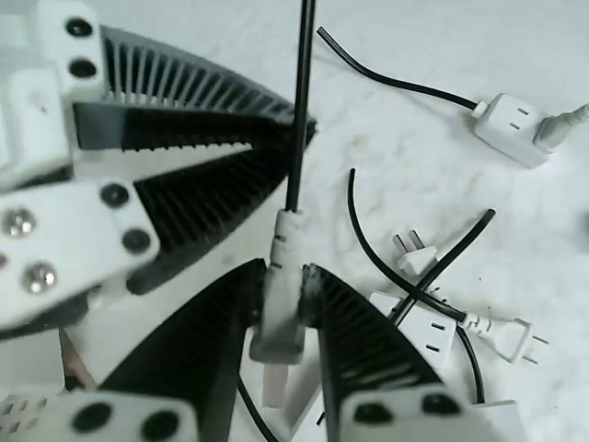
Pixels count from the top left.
(1) From the camera's point of view, is pixel (412, 190) or pixel (467, 13) farther away?
Solution: pixel (467, 13)
(2) What distance separates pixel (156, 145) from pixel (247, 92)? (in meters) No need to be exact. Just the number.
Solution: 0.03
(3) i need the depth for pixel (247, 92)
(in meters) No need to be exact. Just the number.
Solution: 0.12
(4) what depth is pixel (560, 256) at
(in meters) No need to be exact. Just the number.
Solution: 0.25
